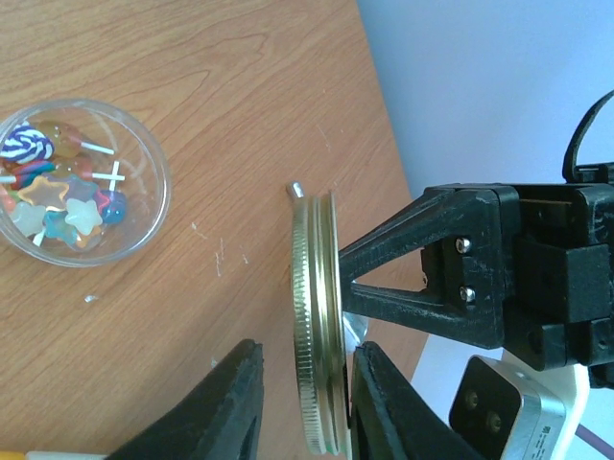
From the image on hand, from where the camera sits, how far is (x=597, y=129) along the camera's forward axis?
19.01 inches

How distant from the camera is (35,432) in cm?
21.9

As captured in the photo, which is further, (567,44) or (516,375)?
(567,44)

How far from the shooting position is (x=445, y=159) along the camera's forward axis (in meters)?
0.616

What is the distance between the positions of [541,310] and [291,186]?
27.1 centimetres

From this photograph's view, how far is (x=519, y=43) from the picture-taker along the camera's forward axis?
1.529 ft

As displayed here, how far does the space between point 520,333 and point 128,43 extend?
288mm

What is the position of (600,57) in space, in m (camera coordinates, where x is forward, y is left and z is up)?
(0.437, -0.343, 0.201)

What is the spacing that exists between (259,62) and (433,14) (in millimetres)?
284

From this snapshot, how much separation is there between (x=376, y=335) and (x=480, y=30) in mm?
436

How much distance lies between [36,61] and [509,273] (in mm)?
272

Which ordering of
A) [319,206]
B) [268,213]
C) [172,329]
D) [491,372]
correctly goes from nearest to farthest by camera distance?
[319,206], [491,372], [172,329], [268,213]

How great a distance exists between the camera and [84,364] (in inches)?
9.42

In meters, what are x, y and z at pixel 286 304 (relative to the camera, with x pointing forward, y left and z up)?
(0.391, 0.022, -0.078)

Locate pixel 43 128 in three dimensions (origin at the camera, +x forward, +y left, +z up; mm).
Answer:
(211, 150, 57)

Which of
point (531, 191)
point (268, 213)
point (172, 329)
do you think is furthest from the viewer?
point (268, 213)

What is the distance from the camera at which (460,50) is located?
0.503 meters

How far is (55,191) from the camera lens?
19.6 centimetres

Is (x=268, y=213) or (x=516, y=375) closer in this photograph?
(x=516, y=375)

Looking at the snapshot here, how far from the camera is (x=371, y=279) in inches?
21.03

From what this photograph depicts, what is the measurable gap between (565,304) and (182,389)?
0.890 feet

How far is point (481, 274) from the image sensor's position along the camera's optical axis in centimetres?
15.1

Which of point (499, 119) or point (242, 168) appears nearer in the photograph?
point (242, 168)
